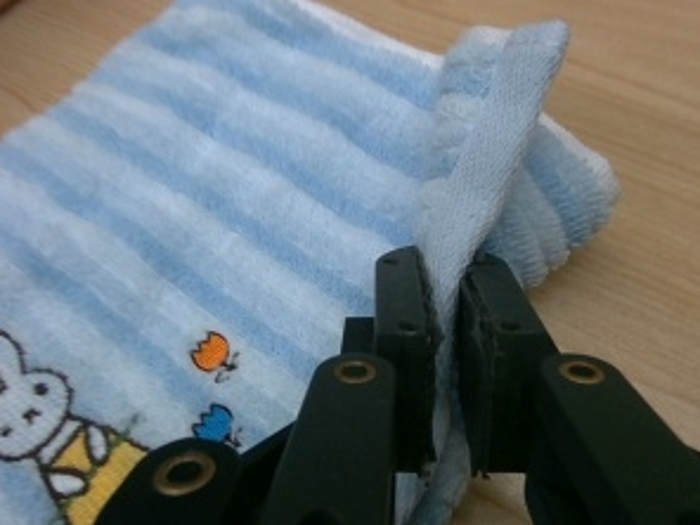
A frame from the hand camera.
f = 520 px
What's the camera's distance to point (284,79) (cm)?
Looks like 14.6cm.
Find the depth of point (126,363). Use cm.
About 11.8cm from the camera.
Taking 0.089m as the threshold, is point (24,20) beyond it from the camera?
yes
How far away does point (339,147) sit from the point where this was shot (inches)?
That's 5.3in.
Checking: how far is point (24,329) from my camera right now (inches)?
Depth: 4.8in.
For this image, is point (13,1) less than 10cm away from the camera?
no
